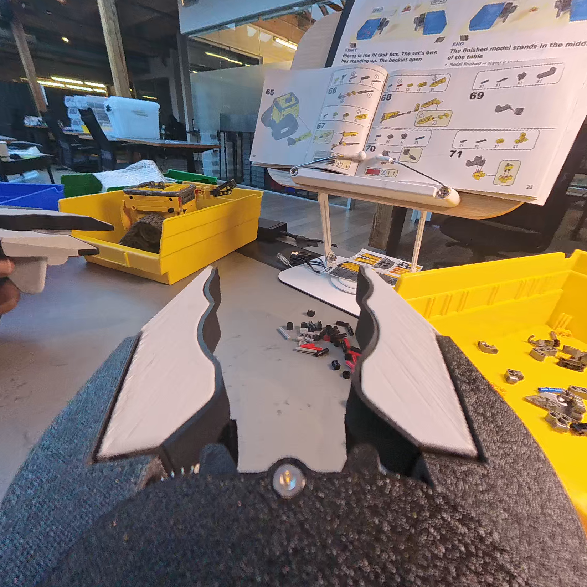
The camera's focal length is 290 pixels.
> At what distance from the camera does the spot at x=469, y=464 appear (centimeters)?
5.8 centimeters
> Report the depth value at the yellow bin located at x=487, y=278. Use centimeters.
30.3 centimeters
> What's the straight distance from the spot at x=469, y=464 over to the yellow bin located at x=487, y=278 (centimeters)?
30.2 centimeters
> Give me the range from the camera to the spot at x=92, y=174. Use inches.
27.2 inches
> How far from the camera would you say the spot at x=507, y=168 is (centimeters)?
28.0 centimeters
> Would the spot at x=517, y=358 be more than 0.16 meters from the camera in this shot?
yep
